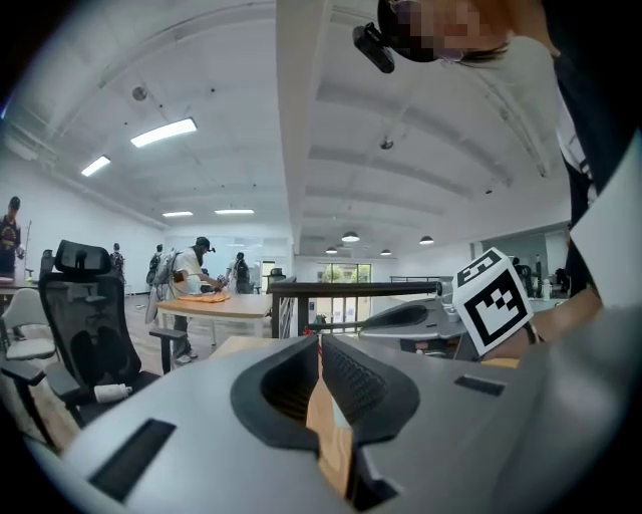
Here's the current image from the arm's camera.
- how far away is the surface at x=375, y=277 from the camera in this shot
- ~738.8 centimeters.
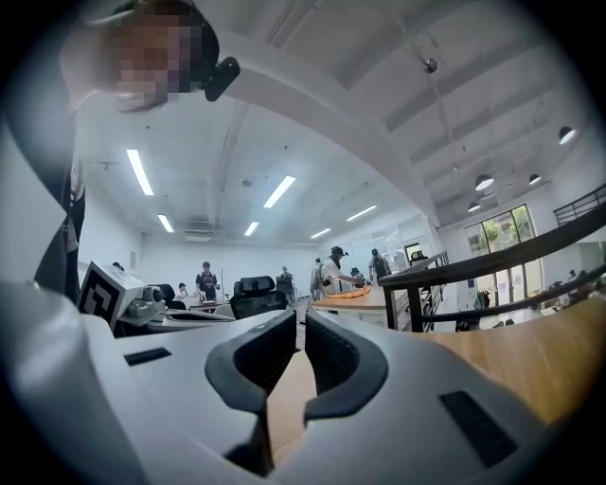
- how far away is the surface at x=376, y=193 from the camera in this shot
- ~518.8 centimeters.
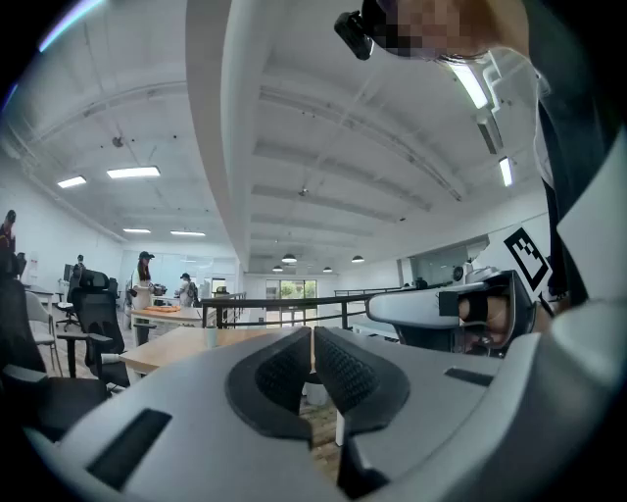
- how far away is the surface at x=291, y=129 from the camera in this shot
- ~220.3 centimeters.
